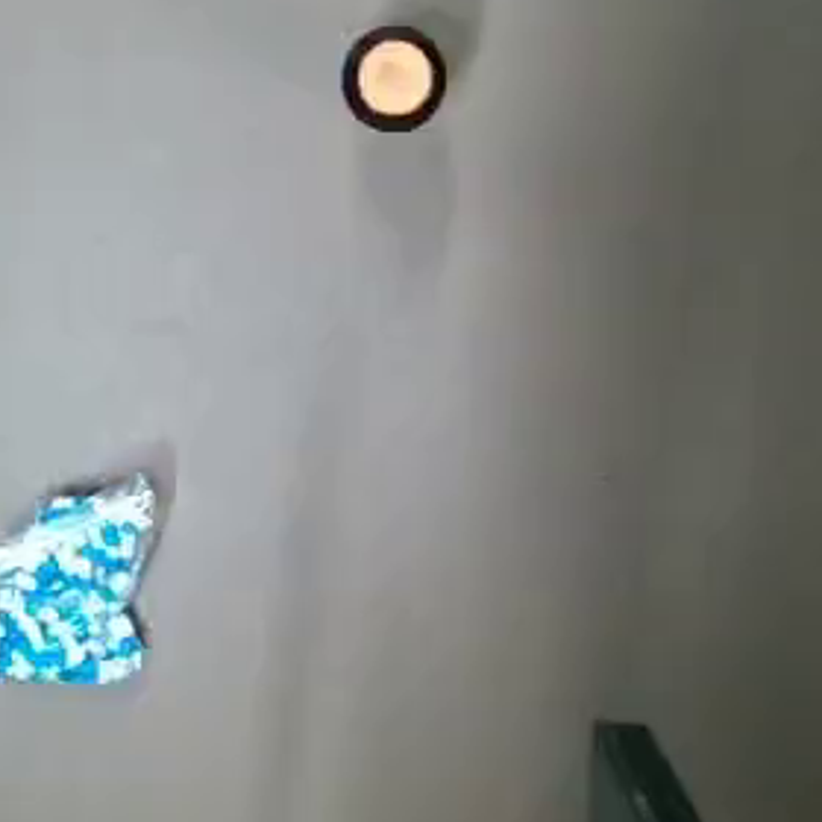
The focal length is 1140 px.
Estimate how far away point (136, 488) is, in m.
0.597
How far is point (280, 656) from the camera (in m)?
0.622
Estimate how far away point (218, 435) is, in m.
0.594
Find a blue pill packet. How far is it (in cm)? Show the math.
Location: (71, 582)
Endpoints: (66, 494), (66, 682)
Size in the image = 682 - 494 = 188 px
Physical size ≈ 10.4 cm
Depth = focal length * physical size / size in the image = 1140 * 10.4 / 188 = 63.1 cm
